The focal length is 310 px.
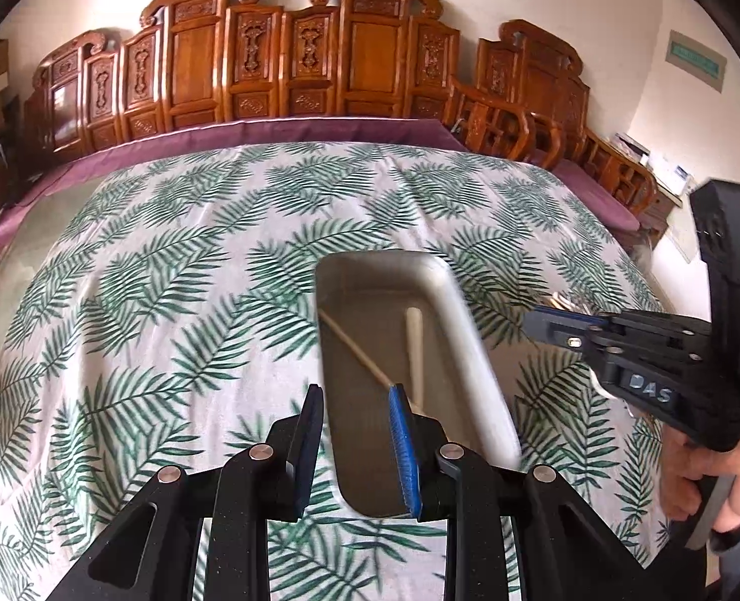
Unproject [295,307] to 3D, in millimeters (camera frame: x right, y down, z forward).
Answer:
(-71, 6, 288)

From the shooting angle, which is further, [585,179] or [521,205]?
[585,179]

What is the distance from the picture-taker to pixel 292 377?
24.1cm

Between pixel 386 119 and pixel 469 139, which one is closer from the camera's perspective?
pixel 469 139

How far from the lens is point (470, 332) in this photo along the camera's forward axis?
232 millimetres

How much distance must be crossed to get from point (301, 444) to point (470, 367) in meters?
0.179

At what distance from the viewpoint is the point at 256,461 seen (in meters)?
0.071

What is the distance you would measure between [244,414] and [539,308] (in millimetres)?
224

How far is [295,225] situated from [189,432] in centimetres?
26.8

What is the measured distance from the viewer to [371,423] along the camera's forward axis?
22.4 cm

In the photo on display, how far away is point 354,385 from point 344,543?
0.126m

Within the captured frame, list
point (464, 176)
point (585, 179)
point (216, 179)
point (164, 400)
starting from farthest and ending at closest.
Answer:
point (585, 179) → point (464, 176) → point (216, 179) → point (164, 400)

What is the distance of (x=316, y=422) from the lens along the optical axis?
0.100 m

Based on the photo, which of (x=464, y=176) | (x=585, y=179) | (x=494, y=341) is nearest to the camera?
(x=494, y=341)

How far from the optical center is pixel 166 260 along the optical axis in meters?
0.307

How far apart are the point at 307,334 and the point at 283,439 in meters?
0.188

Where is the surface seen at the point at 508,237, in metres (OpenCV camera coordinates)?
(0.205, -0.095, 0.421)

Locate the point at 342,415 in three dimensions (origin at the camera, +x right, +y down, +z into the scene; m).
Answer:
(-0.021, 0.088, 0.225)

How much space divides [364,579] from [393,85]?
1.357 m

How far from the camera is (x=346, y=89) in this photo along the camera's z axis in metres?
0.994

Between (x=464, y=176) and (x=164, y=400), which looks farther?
(x=464, y=176)

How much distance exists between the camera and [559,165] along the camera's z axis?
1.051m

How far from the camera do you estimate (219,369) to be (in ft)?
0.770
